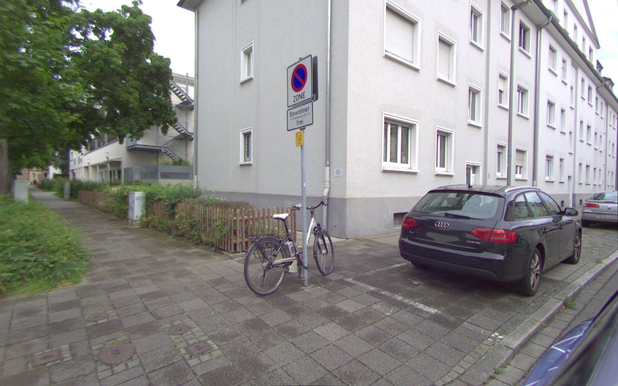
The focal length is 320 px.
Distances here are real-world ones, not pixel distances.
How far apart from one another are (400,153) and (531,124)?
11637 millimetres

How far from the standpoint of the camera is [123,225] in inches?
407

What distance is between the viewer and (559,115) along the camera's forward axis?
19449 mm

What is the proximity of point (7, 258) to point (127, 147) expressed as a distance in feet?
87.2

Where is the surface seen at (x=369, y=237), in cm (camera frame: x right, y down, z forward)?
(165, 118, 812)

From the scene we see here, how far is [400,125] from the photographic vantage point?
31.9 ft

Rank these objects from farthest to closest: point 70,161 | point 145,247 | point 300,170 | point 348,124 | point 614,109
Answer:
point 70,161 → point 614,109 → point 300,170 → point 348,124 → point 145,247

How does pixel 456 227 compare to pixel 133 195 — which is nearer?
pixel 456 227

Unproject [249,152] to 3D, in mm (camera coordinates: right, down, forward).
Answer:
(-2101, -1338, 12198)

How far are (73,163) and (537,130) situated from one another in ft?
219

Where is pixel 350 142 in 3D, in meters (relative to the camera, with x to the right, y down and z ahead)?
(1.14, -1.15, 8.05)

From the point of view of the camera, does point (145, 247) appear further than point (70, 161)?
No

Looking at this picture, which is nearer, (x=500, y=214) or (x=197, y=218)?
(x=500, y=214)

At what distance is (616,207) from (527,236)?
37.3ft

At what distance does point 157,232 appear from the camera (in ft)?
29.0

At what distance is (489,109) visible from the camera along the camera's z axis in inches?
530

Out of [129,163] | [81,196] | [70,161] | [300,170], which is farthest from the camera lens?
[70,161]

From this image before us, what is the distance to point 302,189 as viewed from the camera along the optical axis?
9387mm

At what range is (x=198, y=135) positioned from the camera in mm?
15579

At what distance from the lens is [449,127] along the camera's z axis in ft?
37.0

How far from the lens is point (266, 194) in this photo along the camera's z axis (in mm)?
10831

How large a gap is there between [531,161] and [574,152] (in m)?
9.07

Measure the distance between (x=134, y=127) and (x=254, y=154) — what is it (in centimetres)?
833
